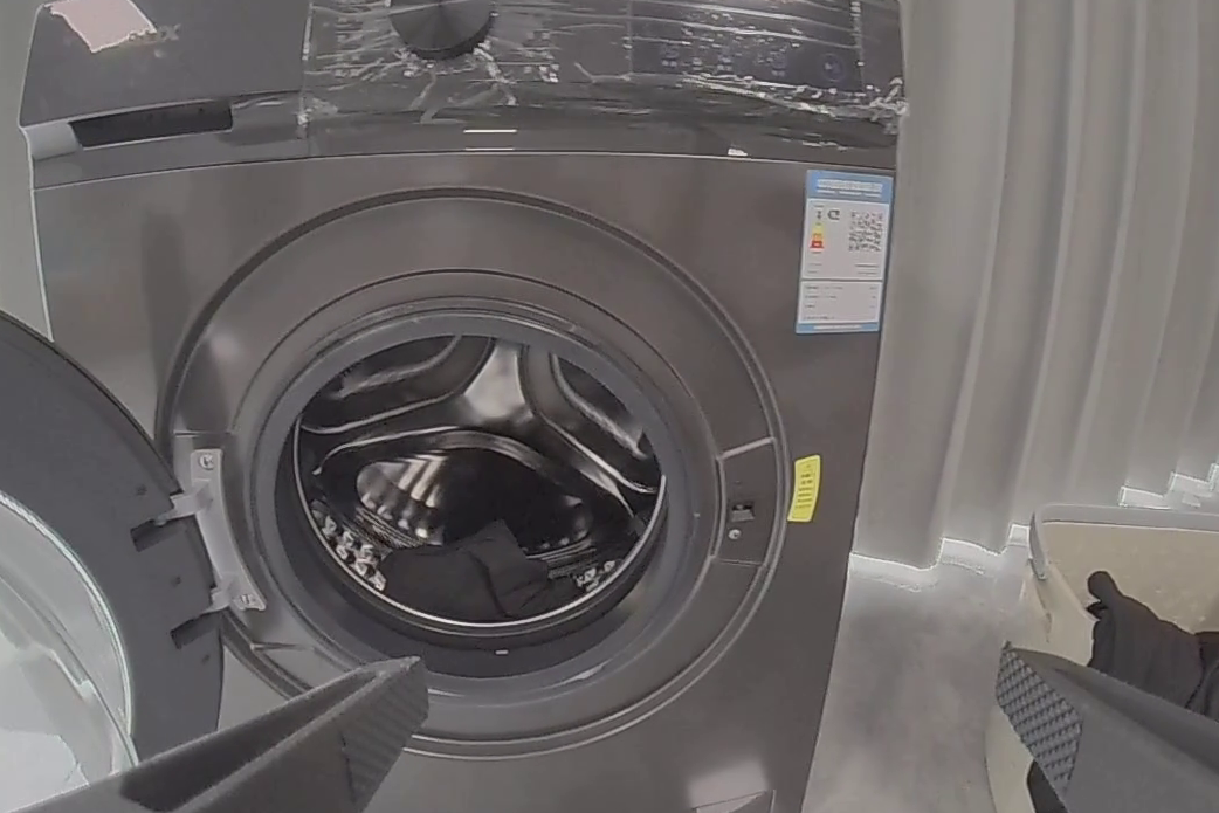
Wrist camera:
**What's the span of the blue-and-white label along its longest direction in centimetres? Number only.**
11.1

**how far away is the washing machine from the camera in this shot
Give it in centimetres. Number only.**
35.9

